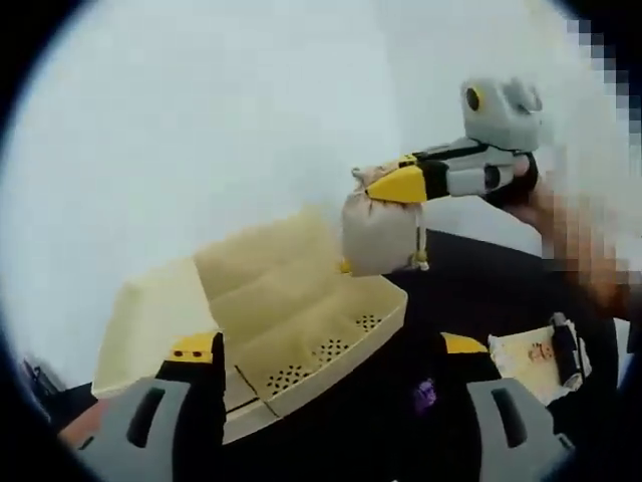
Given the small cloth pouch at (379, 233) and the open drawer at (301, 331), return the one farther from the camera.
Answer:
The open drawer.
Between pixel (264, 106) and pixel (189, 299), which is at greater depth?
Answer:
Pixel (264, 106).
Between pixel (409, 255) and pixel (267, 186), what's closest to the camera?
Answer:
Pixel (409, 255).
